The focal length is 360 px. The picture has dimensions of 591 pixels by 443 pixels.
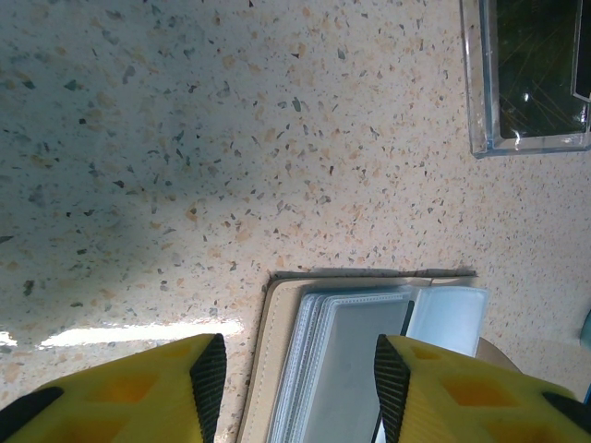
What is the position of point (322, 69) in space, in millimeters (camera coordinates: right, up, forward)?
(10, 54, 128)

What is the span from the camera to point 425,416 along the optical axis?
60mm

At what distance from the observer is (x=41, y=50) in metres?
0.084

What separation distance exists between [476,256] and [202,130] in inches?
7.50

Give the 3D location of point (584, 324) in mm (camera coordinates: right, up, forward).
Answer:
(326, -117, 401)

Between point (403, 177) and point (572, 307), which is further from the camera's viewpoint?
point (572, 307)

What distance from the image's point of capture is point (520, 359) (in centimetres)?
31.7

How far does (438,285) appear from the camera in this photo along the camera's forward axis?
20.6 cm

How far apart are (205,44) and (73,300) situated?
83 mm

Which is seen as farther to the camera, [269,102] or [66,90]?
[269,102]

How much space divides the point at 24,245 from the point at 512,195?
253 mm

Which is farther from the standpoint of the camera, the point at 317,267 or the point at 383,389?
the point at 317,267

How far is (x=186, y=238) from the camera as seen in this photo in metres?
0.115

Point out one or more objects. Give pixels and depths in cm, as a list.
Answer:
- open holder (351, 341): 15.6 cm

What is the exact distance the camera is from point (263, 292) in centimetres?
13.9

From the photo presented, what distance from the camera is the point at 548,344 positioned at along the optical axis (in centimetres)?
35.1

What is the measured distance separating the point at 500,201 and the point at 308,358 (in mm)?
162

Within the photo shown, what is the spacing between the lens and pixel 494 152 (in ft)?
0.620
